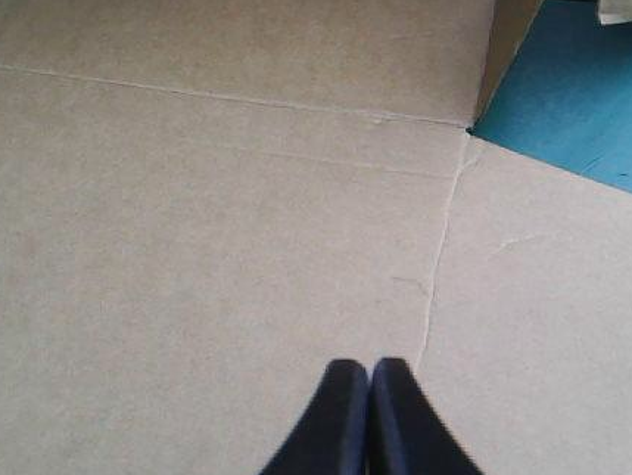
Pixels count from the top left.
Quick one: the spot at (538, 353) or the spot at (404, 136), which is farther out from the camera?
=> spot at (404, 136)
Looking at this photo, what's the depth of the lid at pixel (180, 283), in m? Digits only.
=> 0.289
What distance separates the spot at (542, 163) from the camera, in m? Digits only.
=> 0.308
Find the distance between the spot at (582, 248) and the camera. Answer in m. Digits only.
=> 0.284
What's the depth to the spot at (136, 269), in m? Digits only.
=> 0.294
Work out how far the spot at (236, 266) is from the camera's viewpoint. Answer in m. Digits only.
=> 0.292
